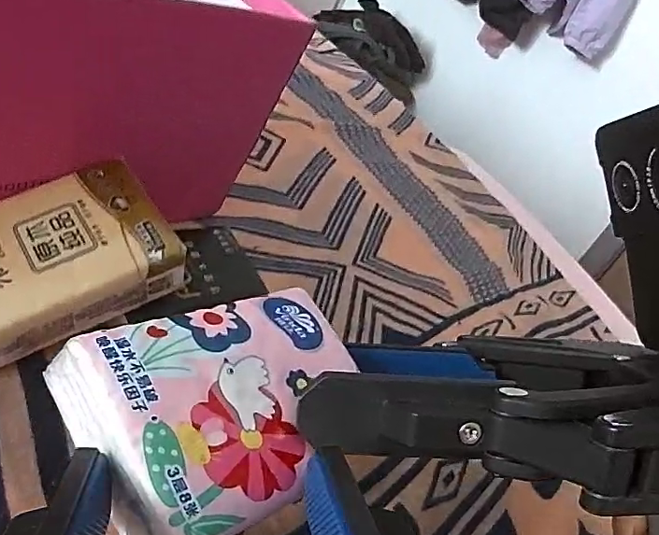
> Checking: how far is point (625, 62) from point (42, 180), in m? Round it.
1.51
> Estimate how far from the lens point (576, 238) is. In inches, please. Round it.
58
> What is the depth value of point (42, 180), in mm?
182
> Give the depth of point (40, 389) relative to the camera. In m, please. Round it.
0.16
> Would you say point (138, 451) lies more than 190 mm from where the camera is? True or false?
False
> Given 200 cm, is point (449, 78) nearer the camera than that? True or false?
True
